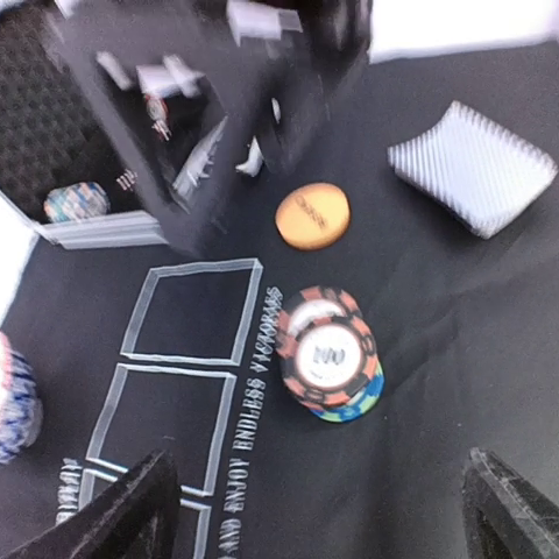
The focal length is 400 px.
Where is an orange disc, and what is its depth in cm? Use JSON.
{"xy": [313, 216], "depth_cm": 25.6}
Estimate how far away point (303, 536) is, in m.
0.156
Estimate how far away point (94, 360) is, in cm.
25.7
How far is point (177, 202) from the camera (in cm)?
11.6
